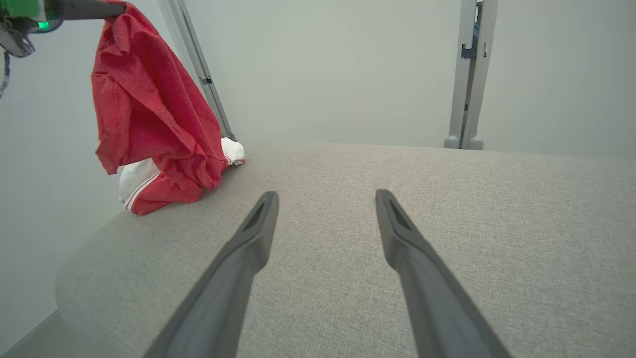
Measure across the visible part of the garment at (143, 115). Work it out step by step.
Real size ≈ 26.2 cm
Opposite edges: (98, 44), (196, 200)
Apparent size = √((196 - 98)² + (200 - 44)²) = 184 px
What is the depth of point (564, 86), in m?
0.592
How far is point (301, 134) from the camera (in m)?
1.050
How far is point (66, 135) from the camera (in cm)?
64.8
